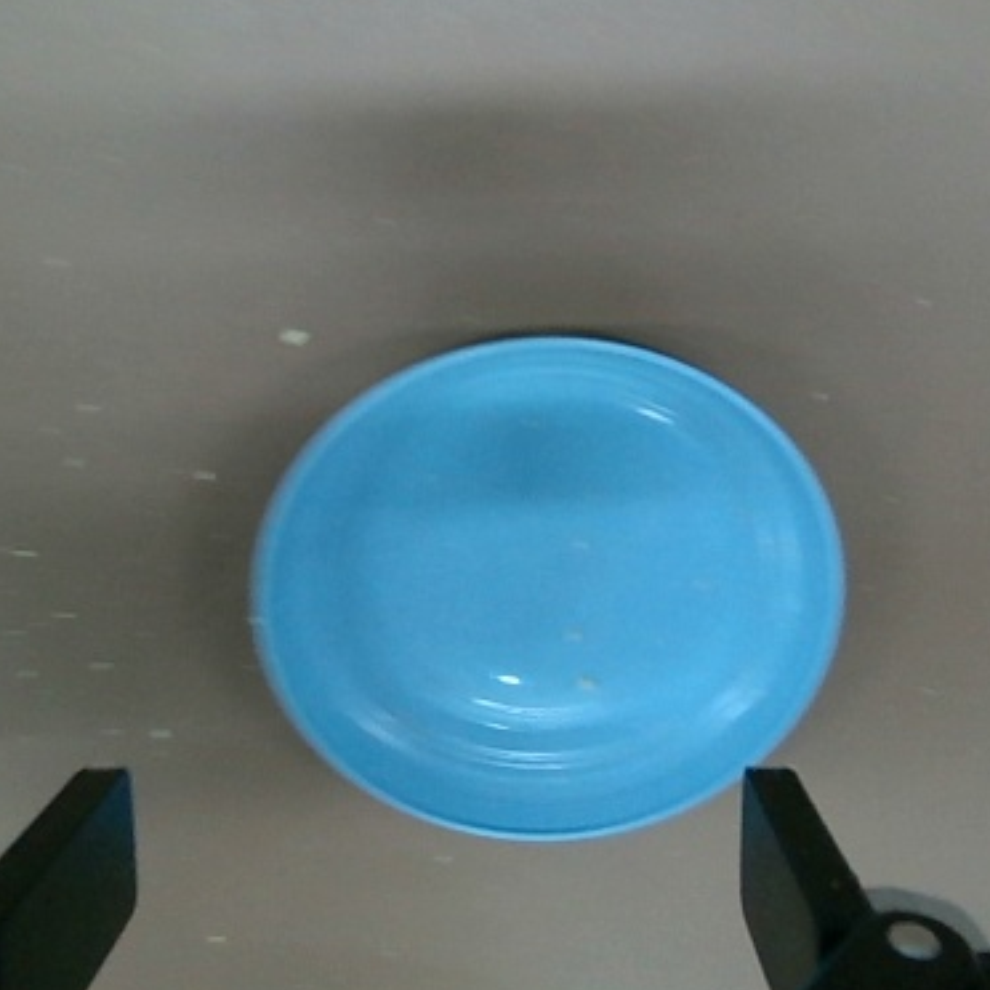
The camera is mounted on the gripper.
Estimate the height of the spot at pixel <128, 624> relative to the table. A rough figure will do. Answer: 0.00 meters
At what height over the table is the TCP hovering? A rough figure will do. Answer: 0.20 meters
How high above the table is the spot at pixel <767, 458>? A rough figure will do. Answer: 0.02 meters
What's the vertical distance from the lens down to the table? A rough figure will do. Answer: 0.33 meters
